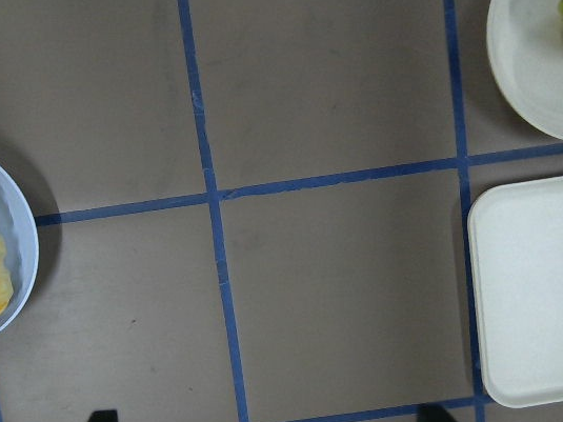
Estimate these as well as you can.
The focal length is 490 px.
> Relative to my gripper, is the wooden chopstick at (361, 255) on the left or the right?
Not in this picture.
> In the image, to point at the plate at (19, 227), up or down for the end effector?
Up.
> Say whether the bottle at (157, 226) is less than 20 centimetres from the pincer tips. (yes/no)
Not in the image.
